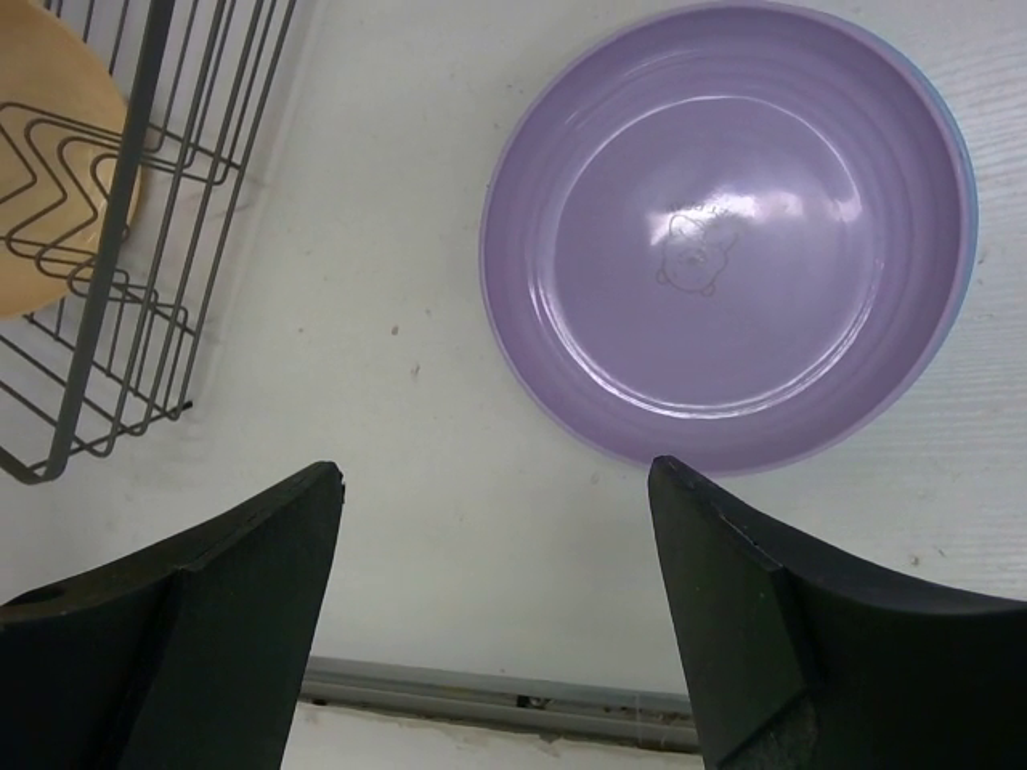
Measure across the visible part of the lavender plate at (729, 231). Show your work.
Actual span: about 19.7 cm
Edges: (489, 198), (967, 274)
Span in pixels = sqrt((967 - 489)^2 + (274 - 198)^2) = 484 px
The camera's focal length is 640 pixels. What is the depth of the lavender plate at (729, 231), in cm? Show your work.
Depth = focal length * actual span / span in pixels = 640 * 19.7 / 484 = 26.0 cm
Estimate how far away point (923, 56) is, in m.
0.26
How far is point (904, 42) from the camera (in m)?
0.26
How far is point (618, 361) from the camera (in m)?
0.31
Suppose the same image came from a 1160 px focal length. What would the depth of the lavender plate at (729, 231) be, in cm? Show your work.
Depth = focal length * actual span / span in pixels = 1160 * 19.7 / 484 = 47.2 cm
